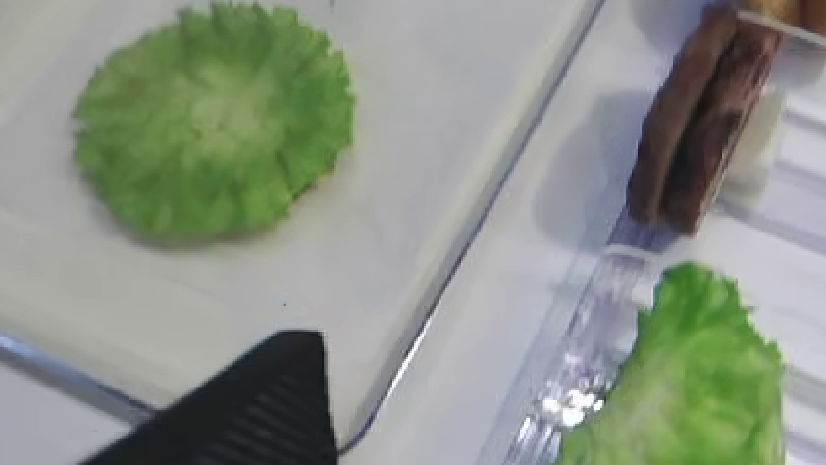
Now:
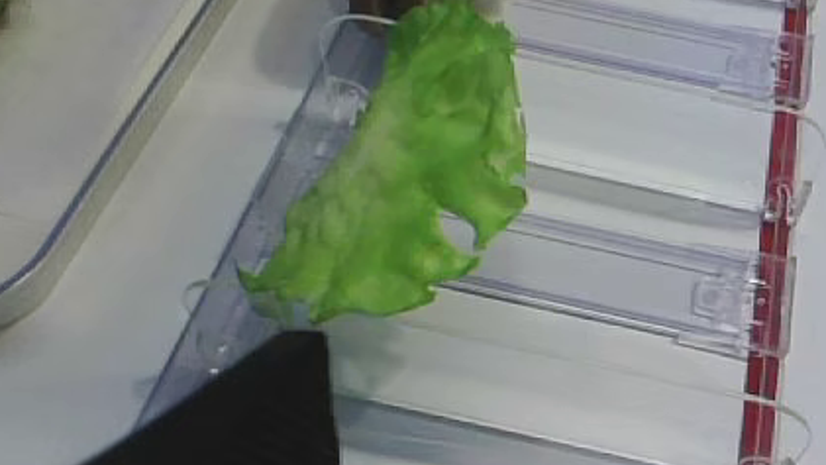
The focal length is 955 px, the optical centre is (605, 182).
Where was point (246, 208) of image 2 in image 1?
[522, 373]
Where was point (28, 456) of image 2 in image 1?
out of view
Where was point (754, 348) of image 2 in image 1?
out of view
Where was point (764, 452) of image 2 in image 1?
out of view
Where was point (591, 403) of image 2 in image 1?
out of view
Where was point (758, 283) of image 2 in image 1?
out of view
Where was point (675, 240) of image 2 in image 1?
out of view
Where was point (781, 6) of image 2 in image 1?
out of view
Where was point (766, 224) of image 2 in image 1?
out of view
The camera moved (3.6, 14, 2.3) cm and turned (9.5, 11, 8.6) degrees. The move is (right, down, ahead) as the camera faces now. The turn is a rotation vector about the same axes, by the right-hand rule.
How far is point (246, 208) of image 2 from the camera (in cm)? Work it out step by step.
Match in image 1: (522, 373)
Lens distortion: small
Corrected for the turn = (522, 373) rotated by (-9.5, -11, -8.6) degrees = (368, 581)
Shift in y = 581 - 208 = 373 px
Pixels from centre = 581 - 182 = 399 px
Depth = (focal length · move down - pixels from centre · move ahead) / shift = (955 · 14 - 399 · 2.3) / 373 = (13370 - 917.7) / 373 = 12452.3 / 373 = 33.4 cm
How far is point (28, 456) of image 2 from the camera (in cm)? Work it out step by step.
Match in image 1: out of view, so can't triangulate
Depth ≈ 27.6 cm
